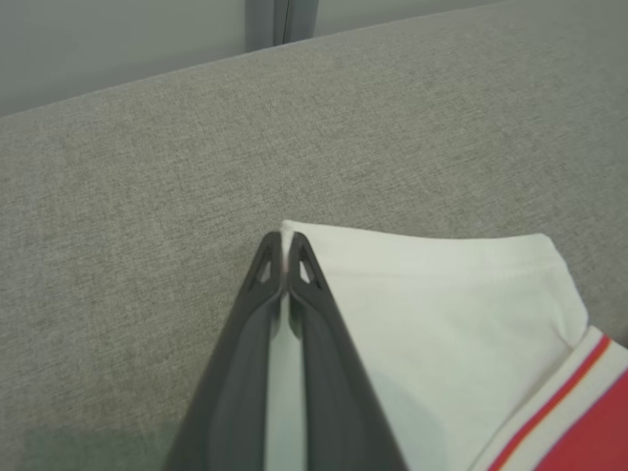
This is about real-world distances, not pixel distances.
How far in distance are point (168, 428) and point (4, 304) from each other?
8.2 cm

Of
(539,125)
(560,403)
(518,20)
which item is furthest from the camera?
(518,20)

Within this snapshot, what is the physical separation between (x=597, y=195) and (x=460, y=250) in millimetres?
91

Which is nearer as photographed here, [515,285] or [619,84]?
[515,285]

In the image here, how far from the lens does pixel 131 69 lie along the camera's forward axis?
0.406 m

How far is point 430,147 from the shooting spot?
6.60 inches

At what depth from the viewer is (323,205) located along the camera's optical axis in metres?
0.146

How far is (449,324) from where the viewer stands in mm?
136

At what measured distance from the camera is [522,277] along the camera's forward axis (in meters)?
0.148

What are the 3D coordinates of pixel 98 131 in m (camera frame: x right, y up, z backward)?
(-0.107, 0.053, -0.143)

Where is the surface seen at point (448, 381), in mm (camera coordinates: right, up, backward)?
(52, -56, -128)

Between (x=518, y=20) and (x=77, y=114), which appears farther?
(x=518, y=20)

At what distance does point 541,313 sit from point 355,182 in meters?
0.097

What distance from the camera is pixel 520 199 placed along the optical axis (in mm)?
165

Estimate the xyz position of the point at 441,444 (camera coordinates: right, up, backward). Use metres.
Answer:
(0.046, -0.076, -0.120)

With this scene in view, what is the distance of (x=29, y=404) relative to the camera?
3.95 inches

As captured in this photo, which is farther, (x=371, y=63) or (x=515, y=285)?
(x=371, y=63)

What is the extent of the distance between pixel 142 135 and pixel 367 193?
0.114 metres

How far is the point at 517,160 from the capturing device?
17.3cm

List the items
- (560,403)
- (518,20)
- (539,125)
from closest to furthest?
(560,403) < (539,125) < (518,20)

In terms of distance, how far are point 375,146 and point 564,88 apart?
138 mm

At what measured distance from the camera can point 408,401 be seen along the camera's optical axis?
0.123 meters
